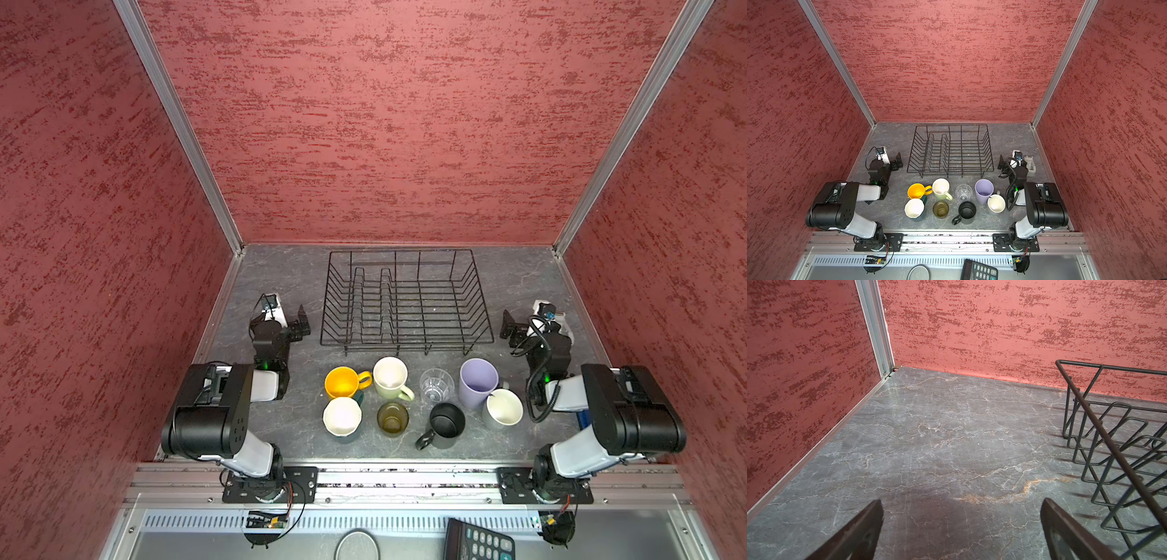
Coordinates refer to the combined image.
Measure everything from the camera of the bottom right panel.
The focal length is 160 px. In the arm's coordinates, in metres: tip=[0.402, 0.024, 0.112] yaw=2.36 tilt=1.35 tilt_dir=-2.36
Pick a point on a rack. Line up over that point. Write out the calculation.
Rack: at (1105, 433)
Spot straight below the gripper: (955, 554)
Offset right in the image ≈ 0.118 m
Offset up in the image ≈ 0.052 m
Image right, in the arm's axes = (cos(yaw), sin(yaw)) = (cos(2.36), sin(2.36)) = (-0.710, 0.704)
Image up, in the arm's axes = (-sin(yaw), cos(yaw)) = (-0.704, -0.710)
Move = offset right × image right + offset up × image up = 0.118 × (-0.710, 0.704) + 0.052 × (-0.704, -0.710) = (-0.120, 0.046) m
Goal = tip + move = (0.402, 0.024) + (-0.120, 0.046) = (0.282, 0.070) m
Length of the move = √((-0.120)² + 0.046²) = 0.129 m
Lined up before the move (within 0.02 m)? 0.129 ≥ 0.02, so no
